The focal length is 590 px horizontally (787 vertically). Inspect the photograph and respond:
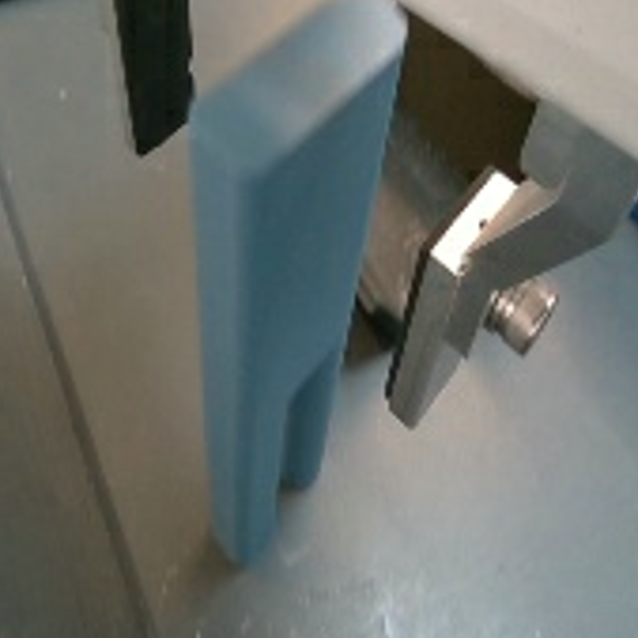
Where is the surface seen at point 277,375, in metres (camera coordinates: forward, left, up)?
(0.157, 0.011, -0.011)

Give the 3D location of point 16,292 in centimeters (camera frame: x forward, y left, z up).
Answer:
(24.7, 13.4, 0.9)

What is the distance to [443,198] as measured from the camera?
316mm

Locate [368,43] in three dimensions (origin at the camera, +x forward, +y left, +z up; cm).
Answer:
(12.5, -1.0, 4.2)

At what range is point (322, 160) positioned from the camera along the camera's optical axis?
121mm

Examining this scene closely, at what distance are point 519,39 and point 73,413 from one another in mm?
220

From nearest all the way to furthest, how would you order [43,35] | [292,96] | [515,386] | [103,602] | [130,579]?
[292,96] < [103,602] < [130,579] < [515,386] < [43,35]

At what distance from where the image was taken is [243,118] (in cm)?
11.0

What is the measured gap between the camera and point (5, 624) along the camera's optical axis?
0.522ft

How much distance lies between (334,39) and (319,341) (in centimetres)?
6.8

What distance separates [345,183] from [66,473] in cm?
14.1

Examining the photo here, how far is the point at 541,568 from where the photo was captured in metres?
0.24

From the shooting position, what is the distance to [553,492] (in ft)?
0.83

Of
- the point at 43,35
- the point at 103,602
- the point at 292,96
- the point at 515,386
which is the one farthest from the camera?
the point at 43,35

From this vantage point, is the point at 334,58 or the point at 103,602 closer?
the point at 334,58

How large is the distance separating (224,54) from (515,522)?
262 mm

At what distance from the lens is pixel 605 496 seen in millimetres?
255

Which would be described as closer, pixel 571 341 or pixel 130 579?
pixel 130 579

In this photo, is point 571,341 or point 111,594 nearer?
point 111,594

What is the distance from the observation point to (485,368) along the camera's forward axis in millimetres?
279

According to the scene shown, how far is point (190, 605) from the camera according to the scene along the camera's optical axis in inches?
8.37

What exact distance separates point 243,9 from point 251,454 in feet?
0.95
